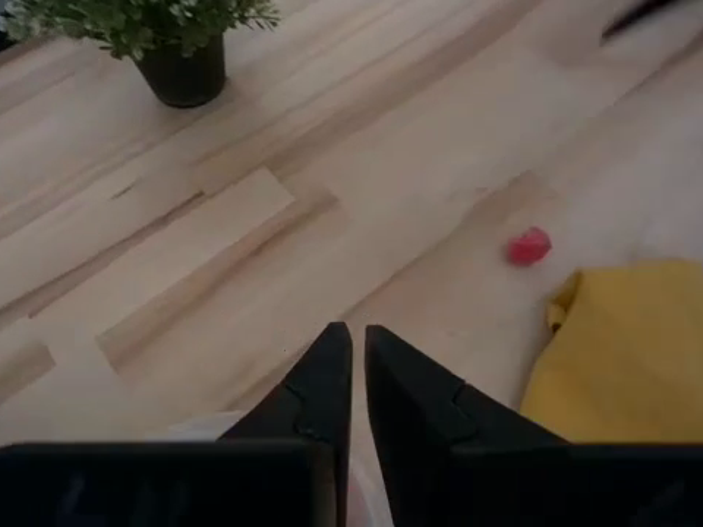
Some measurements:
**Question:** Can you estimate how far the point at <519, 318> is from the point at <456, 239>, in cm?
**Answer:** About 7.2 cm.

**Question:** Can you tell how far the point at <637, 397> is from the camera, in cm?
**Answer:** About 29.3 cm.

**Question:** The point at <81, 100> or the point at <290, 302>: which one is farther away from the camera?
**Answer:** The point at <81, 100>.

